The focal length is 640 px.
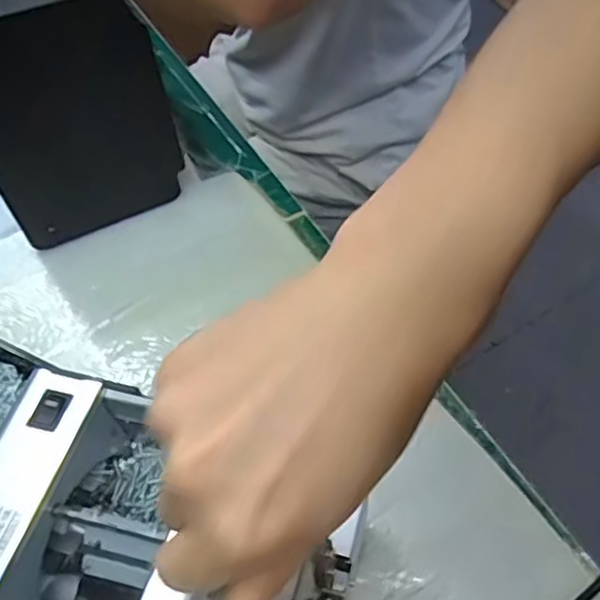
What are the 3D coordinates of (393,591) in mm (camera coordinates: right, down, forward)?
(61, 186, 391)

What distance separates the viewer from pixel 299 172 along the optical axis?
0.853 m

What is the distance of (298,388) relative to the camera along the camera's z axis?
19.2cm

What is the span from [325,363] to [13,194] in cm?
41.1

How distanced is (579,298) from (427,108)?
0.821 m

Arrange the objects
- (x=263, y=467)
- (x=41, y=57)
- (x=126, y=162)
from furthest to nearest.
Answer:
(x=126, y=162) → (x=41, y=57) → (x=263, y=467)

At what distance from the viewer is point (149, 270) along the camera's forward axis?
55.5 cm

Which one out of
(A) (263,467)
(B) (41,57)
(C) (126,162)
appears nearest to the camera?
(A) (263,467)

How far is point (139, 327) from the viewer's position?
53.1 centimetres

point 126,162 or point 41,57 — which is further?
point 126,162

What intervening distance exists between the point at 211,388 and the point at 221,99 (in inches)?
32.70

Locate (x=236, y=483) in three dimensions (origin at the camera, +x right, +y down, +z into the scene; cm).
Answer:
(-1.7, 5.3, 18.4)

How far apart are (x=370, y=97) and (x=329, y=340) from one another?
0.642 m

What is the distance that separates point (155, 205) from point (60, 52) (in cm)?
15.4

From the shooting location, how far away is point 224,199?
2.001ft

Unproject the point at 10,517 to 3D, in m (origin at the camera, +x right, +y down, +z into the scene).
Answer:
(-0.126, 0.097, 0.296)

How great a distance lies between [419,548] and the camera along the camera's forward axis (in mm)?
407

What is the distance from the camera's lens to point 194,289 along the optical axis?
0.547 m

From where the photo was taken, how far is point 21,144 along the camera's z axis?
0.502m

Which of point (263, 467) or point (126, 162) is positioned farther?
point (126, 162)

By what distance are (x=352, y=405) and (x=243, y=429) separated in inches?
1.32

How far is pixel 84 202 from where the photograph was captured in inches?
22.05
